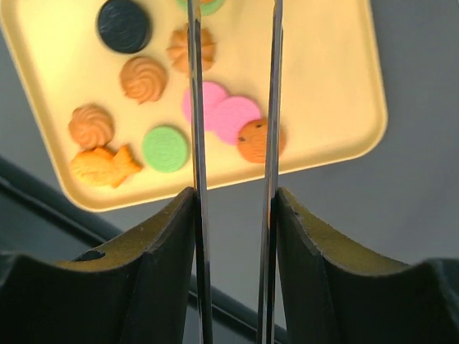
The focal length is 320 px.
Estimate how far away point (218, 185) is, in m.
0.296
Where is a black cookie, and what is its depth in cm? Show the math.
Location: (124, 24)
Endpoints: (102, 5), (144, 46)
Size in pixels = sqrt((144 - 102)**2 + (46 - 5)**2) = 59 px
Physical size ~ 4.7 cm
Depth = focal length * physical size / size in pixels = 320 * 4.7 / 59 = 25.5 cm
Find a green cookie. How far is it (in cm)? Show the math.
Location: (164, 144)
Endpoints: (142, 149), (188, 149)
Size in pixels = 188 - 142 = 46 px
Physical size ~ 4.3 cm
Depth = focal length * physical size / size in pixels = 320 * 4.3 / 46 = 29.9 cm
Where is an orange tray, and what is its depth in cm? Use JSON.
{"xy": [49, 3], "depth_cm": 28.0}
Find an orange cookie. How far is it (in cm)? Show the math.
Location: (98, 167)
Endpoints: (71, 170), (138, 164)
Size in pixels = sqrt((138 - 71)**2 + (170 - 164)**2) = 67 px
Physical size ~ 6.1 cm
Depth = focal length * physical size / size in pixels = 320 * 6.1 / 67 = 29.1 cm
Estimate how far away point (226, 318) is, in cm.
35.0
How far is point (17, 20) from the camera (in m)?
0.284
